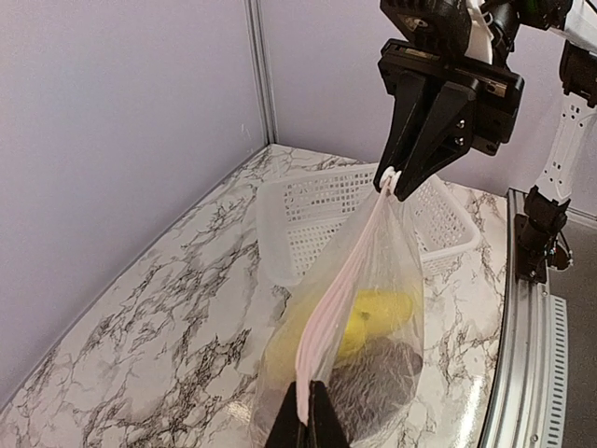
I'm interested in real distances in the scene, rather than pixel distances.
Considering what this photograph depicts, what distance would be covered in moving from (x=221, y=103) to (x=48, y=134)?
17.85 inches

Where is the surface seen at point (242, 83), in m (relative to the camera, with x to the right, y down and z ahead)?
(-0.172, -0.410, 0.807)

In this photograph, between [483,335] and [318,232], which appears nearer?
[483,335]

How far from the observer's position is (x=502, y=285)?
1.632 ft

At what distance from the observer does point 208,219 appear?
2.302ft

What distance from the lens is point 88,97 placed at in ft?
1.46

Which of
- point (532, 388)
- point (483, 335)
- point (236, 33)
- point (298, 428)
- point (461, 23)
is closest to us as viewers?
point (298, 428)

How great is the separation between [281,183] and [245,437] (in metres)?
0.44

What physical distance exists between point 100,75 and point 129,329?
1.542 feet

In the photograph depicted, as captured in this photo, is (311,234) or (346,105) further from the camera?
(346,105)

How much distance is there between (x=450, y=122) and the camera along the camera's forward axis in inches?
6.47

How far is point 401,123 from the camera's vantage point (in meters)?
0.18

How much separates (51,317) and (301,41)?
881mm

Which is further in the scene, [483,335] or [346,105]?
[346,105]

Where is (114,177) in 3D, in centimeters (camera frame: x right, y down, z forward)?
(-37.9, -10.5, 54.6)

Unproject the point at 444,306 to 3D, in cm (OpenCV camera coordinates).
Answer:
(23.4, 12.7, 48.1)

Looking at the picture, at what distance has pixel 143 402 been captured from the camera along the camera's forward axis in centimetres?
38.9

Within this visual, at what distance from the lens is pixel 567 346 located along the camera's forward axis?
0.38m

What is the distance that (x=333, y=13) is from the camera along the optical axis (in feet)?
2.14

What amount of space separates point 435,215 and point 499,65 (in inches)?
16.68

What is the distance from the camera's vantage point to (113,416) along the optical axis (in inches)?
14.42

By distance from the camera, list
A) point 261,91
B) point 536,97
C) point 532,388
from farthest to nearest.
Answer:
1. point 261,91
2. point 536,97
3. point 532,388

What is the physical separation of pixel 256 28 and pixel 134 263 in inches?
27.29
